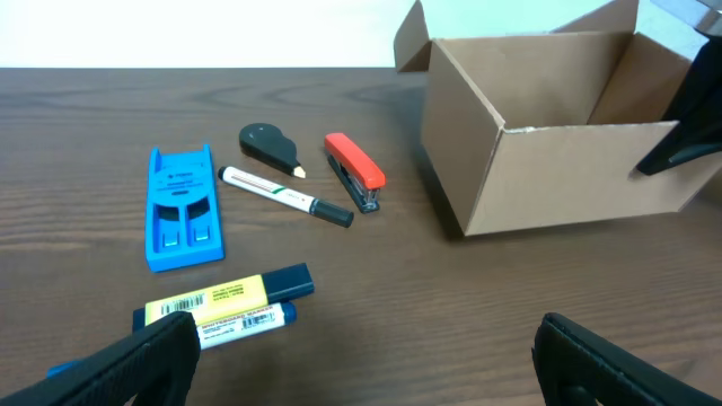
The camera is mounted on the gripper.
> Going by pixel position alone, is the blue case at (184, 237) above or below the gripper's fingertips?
above
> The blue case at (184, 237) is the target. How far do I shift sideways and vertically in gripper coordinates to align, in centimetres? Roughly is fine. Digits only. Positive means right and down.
-14, 7
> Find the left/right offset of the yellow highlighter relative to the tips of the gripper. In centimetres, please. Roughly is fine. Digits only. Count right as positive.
-9
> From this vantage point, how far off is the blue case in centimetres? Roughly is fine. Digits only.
28
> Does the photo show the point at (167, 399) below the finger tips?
yes
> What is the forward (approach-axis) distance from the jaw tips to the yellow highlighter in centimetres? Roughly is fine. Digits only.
12
